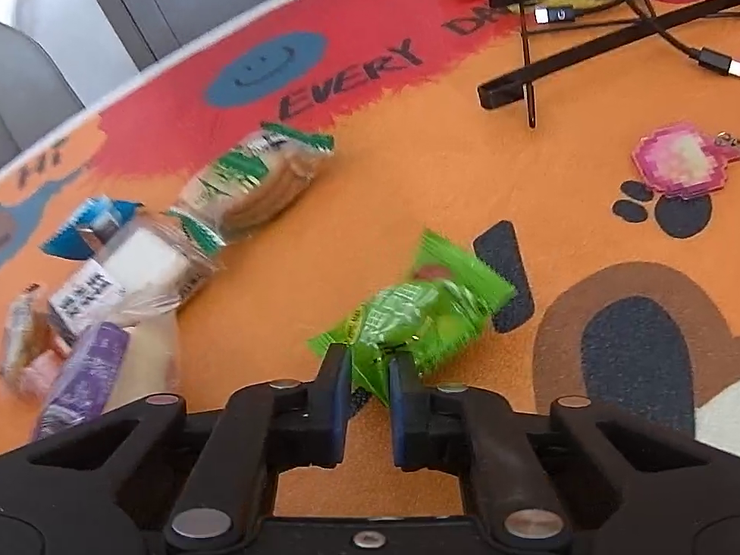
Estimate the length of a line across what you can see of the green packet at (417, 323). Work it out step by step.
Actual size ~ 2.6 cm
Endpoints: (384, 289), (449, 357)
Size in the image = sqrt((449 - 384)**2 + (357 - 289)**2) = 94 px
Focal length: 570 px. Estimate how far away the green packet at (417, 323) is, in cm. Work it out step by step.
Depth = focal length * actual size / size in the image = 570 * 2.6 / 94 = 15.8 cm
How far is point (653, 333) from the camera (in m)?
0.164
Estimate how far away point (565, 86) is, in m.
0.263
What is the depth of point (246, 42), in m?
0.434
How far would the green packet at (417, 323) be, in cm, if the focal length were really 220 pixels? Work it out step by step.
Depth = focal length * actual size / size in the image = 220 * 2.6 / 94 = 6.1 cm
